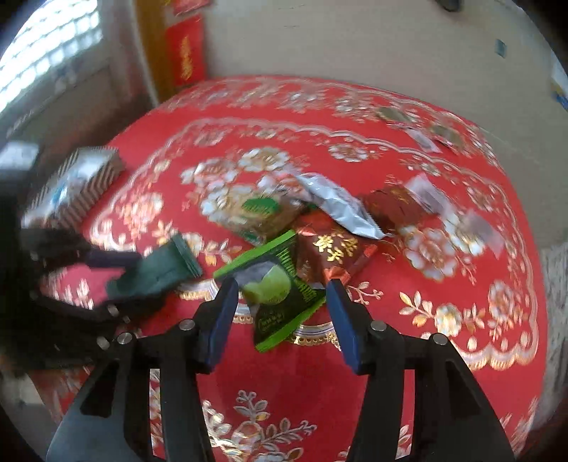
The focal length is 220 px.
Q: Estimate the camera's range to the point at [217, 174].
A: About 24.2 cm.
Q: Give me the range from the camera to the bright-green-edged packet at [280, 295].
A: Approximately 12.5 cm.
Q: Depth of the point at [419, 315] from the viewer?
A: Estimated at 13.6 cm.
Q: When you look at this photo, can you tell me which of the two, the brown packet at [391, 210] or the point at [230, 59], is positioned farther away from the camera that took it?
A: The point at [230, 59] lies farther out.
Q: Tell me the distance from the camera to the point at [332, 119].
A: The point at [332, 119] sits about 31.3 cm away.
